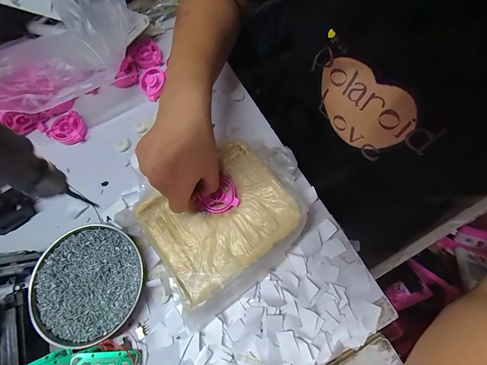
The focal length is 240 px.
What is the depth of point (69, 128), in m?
0.376
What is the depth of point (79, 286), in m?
0.291
